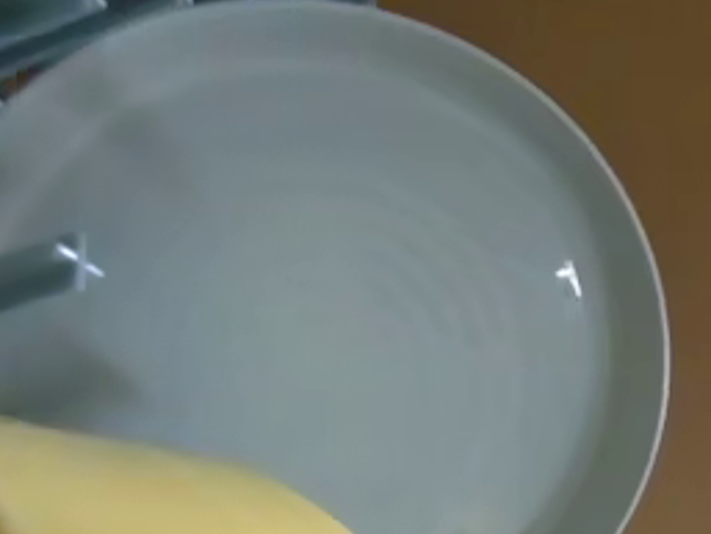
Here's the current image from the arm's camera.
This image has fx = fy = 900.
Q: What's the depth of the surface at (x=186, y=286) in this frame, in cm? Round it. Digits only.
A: 25
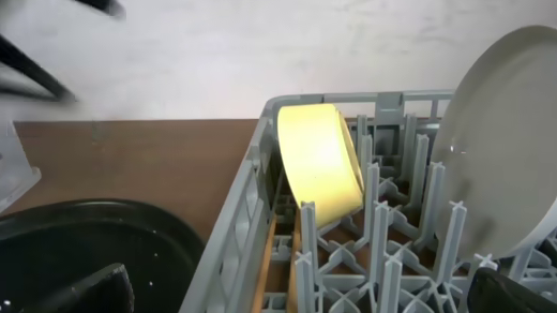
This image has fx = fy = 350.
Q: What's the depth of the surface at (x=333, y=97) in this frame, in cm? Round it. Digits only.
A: 44
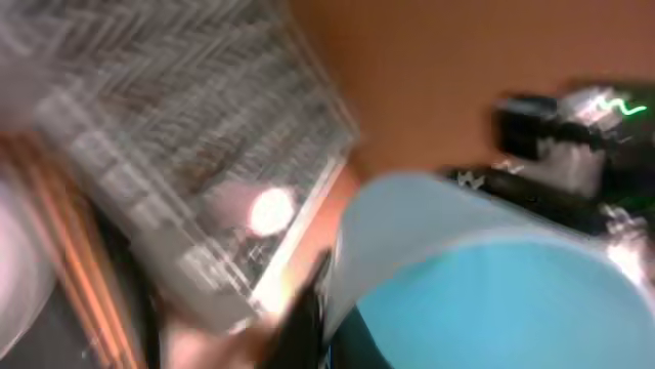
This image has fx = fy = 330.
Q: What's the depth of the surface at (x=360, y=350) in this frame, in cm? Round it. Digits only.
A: 6
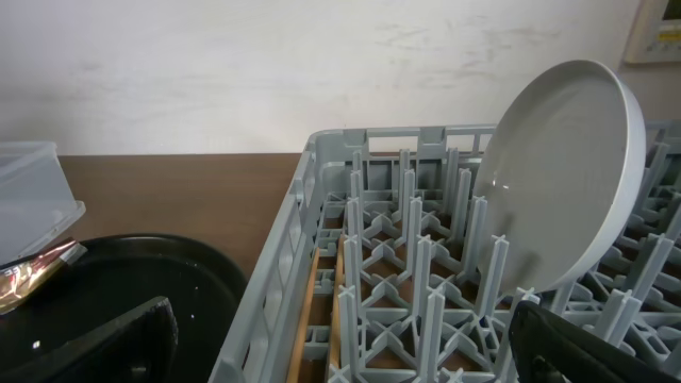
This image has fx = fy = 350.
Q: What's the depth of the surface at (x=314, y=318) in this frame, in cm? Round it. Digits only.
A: 30
